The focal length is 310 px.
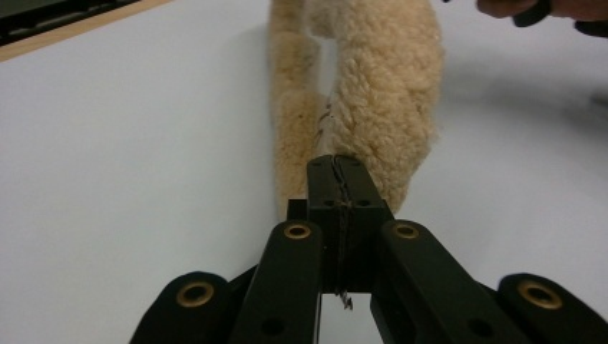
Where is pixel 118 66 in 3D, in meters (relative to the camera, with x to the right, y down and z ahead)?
(-0.185, -0.105, 0.307)

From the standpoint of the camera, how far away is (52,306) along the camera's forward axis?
154 millimetres

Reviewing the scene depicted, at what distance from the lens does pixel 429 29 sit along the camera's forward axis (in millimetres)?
118

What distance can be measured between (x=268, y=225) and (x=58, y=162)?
0.532ft

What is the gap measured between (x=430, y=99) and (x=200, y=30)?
0.325 m

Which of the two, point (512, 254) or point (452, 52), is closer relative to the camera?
point (512, 254)

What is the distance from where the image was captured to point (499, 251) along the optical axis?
17.6cm

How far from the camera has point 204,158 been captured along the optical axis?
22.3 centimetres

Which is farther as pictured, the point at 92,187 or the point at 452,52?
the point at 452,52

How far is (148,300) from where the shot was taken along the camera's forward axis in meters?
0.156

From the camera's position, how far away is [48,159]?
0.221 meters

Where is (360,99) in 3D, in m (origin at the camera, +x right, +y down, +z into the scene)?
(0.021, -0.027, 0.118)

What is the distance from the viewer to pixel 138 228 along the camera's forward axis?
184 millimetres

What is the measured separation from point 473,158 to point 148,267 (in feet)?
0.735

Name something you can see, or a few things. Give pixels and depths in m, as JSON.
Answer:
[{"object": "folded fleece", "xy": [387, 93], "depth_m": 0.117}]

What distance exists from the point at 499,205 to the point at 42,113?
355mm

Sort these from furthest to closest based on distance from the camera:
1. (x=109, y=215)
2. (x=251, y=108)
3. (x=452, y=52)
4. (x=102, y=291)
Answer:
(x=452, y=52) > (x=251, y=108) > (x=109, y=215) > (x=102, y=291)

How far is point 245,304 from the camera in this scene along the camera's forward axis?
54 mm
